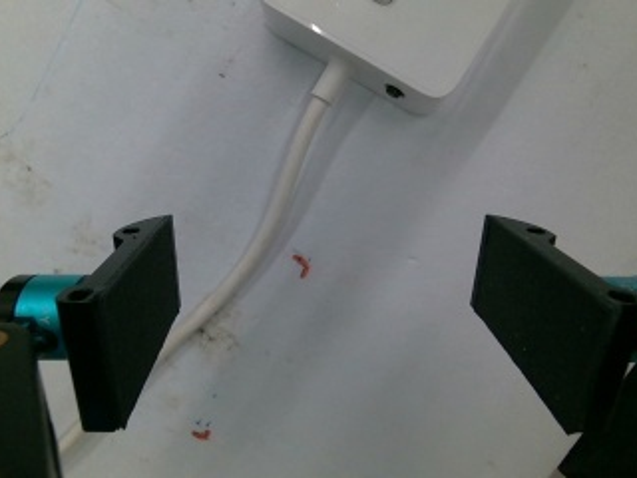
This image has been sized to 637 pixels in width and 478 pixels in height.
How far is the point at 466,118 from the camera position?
0.20 m

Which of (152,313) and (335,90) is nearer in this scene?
(152,313)

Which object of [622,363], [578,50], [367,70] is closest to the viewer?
[622,363]

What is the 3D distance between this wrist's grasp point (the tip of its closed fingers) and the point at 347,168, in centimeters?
9.4

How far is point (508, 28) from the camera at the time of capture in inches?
7.64

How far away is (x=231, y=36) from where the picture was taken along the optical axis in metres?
0.20

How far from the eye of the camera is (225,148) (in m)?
0.20

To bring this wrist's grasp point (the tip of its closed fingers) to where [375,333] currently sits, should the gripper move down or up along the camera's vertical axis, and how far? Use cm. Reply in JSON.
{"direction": "down", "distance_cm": 3.7}

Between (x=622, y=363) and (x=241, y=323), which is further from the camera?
(x=241, y=323)

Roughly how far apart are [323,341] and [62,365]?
0.435ft

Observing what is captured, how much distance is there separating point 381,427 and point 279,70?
172mm

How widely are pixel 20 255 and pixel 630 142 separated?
0.29 meters

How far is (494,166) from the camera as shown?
19.7 cm

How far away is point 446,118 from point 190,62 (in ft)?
0.40

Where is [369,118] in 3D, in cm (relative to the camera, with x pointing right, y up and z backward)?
(2.3, 5.4, -19.7)

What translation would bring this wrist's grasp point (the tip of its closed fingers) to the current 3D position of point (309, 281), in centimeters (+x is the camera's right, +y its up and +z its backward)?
(-0.7, -1.3, -8.8)

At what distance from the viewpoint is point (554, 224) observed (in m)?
0.20

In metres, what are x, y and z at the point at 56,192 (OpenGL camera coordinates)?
(-0.129, 0.023, -0.202)

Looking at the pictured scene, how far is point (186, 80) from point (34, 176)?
3.53 inches

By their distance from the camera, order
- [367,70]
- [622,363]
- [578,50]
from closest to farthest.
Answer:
[622,363] → [367,70] → [578,50]

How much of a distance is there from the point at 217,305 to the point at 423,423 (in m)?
0.11

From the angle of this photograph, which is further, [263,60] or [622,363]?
[263,60]

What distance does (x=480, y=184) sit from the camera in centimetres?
19.7

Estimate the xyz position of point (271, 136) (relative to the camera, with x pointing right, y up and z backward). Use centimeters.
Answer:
(-2.2, 4.7, -19.8)

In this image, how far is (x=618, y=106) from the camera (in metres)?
0.20

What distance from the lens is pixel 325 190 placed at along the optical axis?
19.9cm

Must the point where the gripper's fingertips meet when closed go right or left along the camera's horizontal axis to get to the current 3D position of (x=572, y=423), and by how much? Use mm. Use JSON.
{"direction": "right", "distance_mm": 43}
